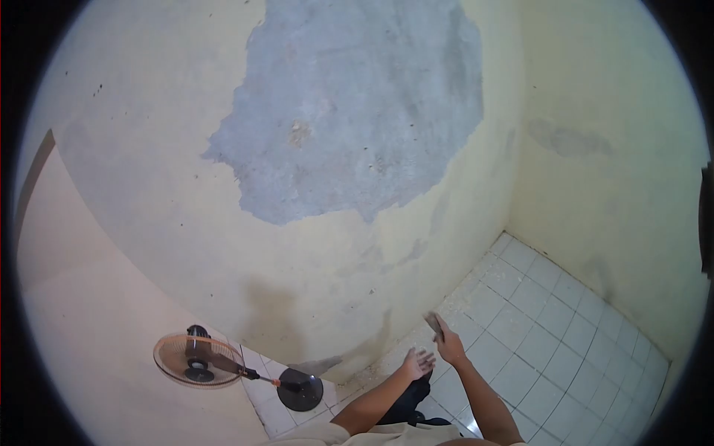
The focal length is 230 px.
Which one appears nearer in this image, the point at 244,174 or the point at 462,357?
the point at 244,174

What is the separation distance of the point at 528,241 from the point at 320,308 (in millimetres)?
1813

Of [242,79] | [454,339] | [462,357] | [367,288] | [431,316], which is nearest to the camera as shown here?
[242,79]

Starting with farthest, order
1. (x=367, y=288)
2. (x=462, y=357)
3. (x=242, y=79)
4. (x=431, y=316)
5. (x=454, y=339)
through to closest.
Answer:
(x=367, y=288), (x=431, y=316), (x=454, y=339), (x=462, y=357), (x=242, y=79)

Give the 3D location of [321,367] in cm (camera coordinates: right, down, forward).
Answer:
(-21.3, 72.1, 94.7)

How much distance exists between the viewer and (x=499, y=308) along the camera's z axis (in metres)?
1.402

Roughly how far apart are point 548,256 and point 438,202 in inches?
54.52

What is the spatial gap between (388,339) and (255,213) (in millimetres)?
1191

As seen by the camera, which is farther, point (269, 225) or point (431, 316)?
point (431, 316)

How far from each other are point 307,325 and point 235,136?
25.81 inches

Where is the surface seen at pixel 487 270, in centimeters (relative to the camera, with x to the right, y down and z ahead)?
(100.5, 41.0, 166.0)

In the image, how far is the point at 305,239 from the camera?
588 mm

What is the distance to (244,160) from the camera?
0.406m

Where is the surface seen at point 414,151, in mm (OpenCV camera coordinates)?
(155, -219, 693)

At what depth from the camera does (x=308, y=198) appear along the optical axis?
0.542 metres

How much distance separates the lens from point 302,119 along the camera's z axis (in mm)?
442

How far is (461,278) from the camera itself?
5.383ft

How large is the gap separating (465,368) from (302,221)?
1.905 feet

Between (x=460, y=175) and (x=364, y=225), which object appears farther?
(x=460, y=175)

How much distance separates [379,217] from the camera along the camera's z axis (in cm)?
73.1

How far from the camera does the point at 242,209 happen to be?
1.476 feet

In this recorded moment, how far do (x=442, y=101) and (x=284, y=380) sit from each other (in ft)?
6.304

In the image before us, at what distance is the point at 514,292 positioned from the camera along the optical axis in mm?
1437
